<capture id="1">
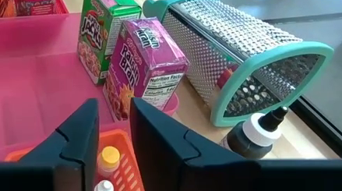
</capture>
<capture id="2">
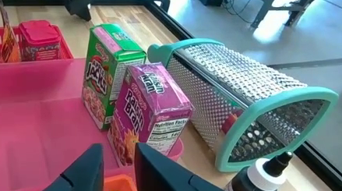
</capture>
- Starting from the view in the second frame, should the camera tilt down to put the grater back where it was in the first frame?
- Yes.
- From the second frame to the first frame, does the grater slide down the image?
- No.
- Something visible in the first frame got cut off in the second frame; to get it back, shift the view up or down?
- Down.
